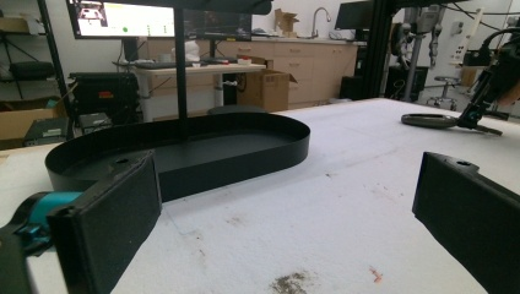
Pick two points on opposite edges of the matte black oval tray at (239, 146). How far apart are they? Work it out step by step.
Actual size ≈ 25.9 cm
Edges: (49, 174), (308, 144)
Size in the image = √((308 - 49)² + (174 - 144)²) = 261 px
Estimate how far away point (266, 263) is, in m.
0.175
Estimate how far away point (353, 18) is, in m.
3.191
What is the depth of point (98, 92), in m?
2.297
